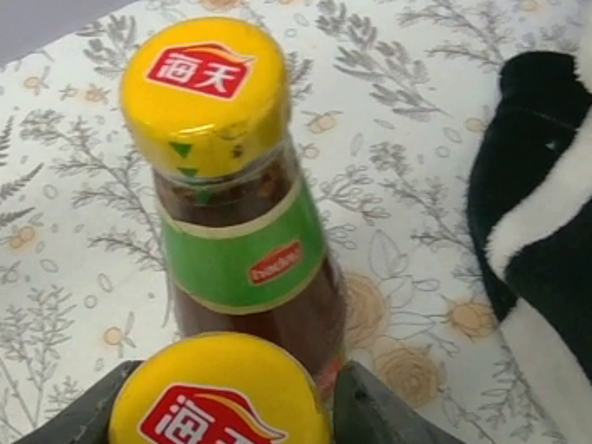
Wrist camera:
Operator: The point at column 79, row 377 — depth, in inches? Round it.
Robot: Approximately 12 inches.
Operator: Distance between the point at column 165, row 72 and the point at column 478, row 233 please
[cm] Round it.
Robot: roughly 18 centimetres
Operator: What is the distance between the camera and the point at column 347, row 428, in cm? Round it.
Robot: It's about 13 centimetres away.
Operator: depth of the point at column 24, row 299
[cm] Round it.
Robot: Roughly 34 centimetres.
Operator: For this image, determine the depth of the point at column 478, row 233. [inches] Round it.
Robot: 11 inches from the camera.
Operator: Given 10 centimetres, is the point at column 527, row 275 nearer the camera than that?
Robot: No
